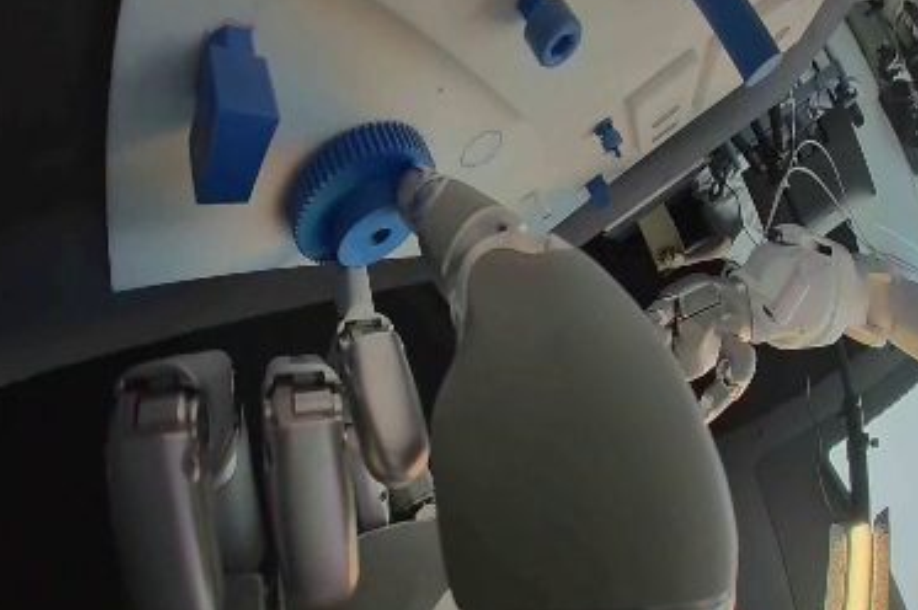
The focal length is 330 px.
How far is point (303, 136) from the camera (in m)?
0.093
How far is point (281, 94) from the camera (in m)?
0.076
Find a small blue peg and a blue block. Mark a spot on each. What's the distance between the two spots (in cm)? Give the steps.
Small blue peg: pixel (545, 25), depth ≈ 6.5 cm
Blue block: pixel (235, 116), depth ≈ 4.8 cm
Gap across the image ≈ 6.7 cm
Depth gap = 6.5 - 4.8 = 1.7 cm
Straight-line distance = √(gap across the image² + depth gap²) = √(6.7² + 1.7²) = 6.9 cm
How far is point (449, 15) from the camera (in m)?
0.067
